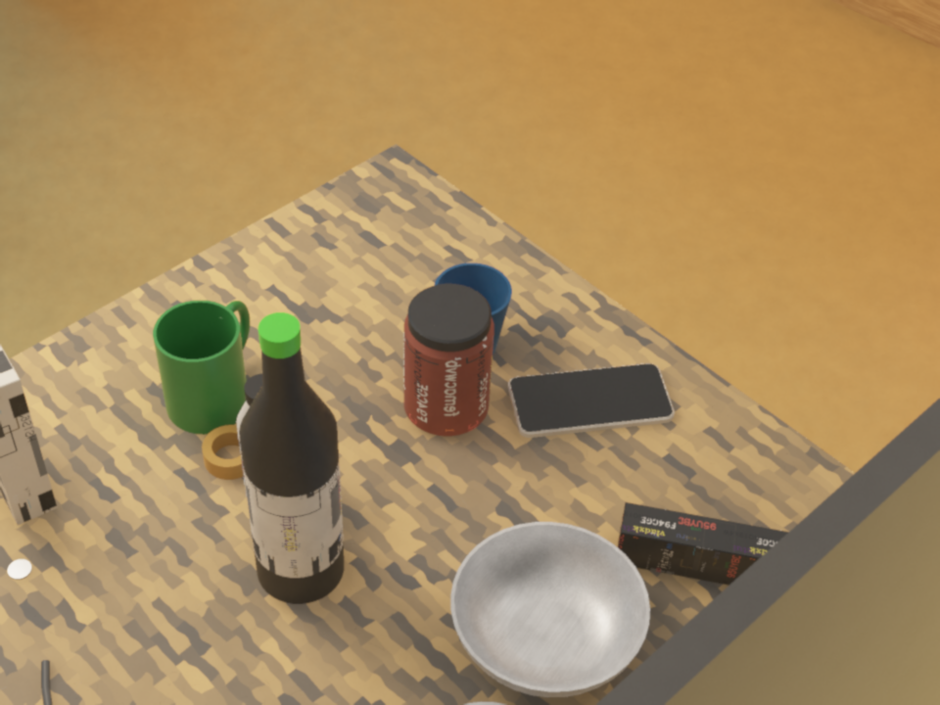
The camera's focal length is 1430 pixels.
Where along the depth axis is the jar at [447, 359], counting from the camera, in cm? 127
Is the point at [257, 451] located more distant from the camera compared to the mug at [207, 381]? (yes/no) no
What's the camera depth reading for the bottle at [292, 473], in cm? 109
depth from camera for the point at [150, 570]
Answer in cm. 124
Give an estimate of the distance between the mug at [207, 381] and the jar at [447, 359]. Answer in cm. 22
